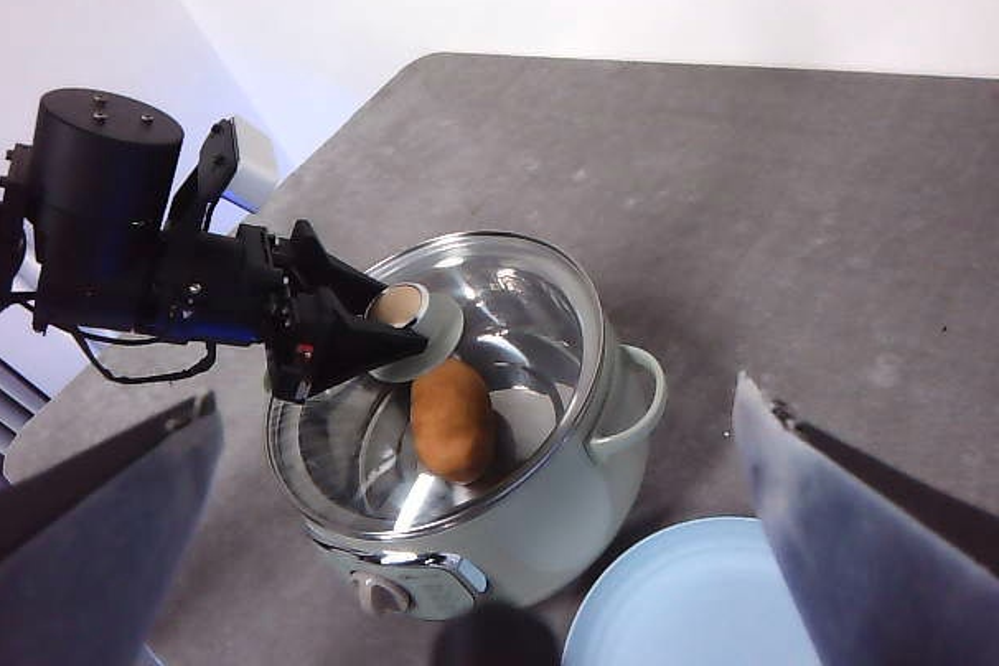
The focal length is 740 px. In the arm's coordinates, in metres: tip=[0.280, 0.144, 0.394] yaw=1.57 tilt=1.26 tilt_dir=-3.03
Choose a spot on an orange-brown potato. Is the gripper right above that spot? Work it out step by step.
Orange-brown potato: pixel (452, 421)
Where the gripper would land: below the picture
Gap right in the picture ≈ -0.106 m
Gap up in the picture ≈ 0.226 m
Picture right, in the arm's axes = (cos(yaw), sin(yaw)) = (cos(1.57), sin(1.57)) = (0.001, 1.000)
Picture up, in the arm's axes = (-sin(yaw), cos(yaw)) = (-1.000, 0.001)
Move = gap right × picture right + gap up × picture up = -0.106 × (0.001, 1.000) + 0.226 × (-1.000, 0.001) = (-0.226, -0.106) m
Goal = tip + move = (0.280, 0.144) + (-0.226, -0.106) = (0.054, 0.038) m
Distance to move = √((-0.226)² + (-0.106)²) = 0.250 m
Lined up (within 0.02 m)? 0.250 ≥ 0.02, so no
